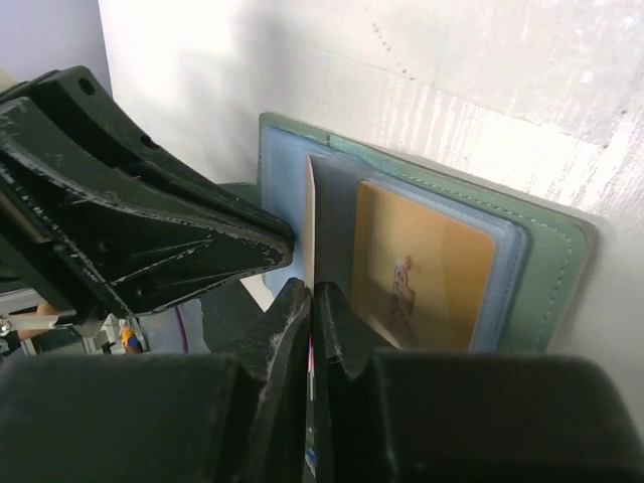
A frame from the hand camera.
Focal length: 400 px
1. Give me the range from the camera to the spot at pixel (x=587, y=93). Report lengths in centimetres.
8.4 cm.
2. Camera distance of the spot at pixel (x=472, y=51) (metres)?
Roughly 0.103 m.
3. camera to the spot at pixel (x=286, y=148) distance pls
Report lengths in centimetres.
Close to 18.5 cm.
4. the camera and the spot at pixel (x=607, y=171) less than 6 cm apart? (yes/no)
no
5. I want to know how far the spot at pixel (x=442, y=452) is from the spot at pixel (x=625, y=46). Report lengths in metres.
~0.089 m
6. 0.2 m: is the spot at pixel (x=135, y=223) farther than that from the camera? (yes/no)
no
